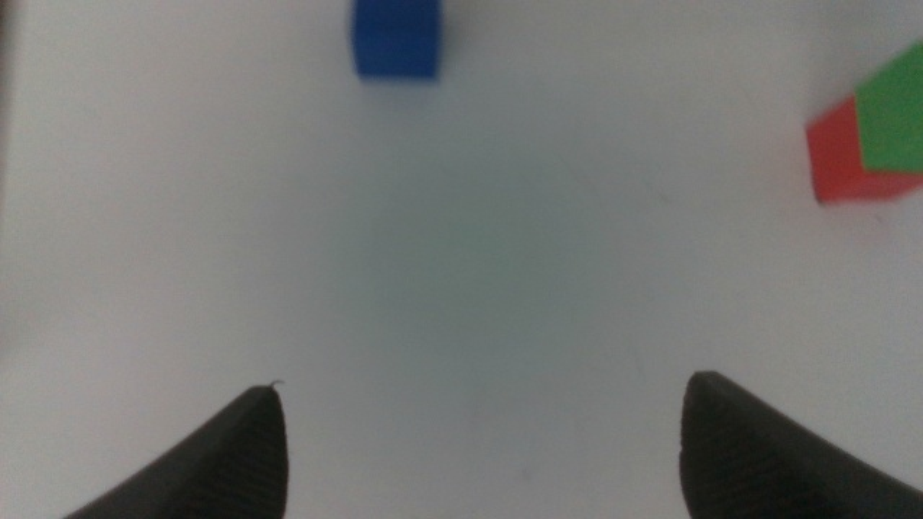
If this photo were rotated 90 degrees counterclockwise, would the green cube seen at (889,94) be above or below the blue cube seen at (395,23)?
above
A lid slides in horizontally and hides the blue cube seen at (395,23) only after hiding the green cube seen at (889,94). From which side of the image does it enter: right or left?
right
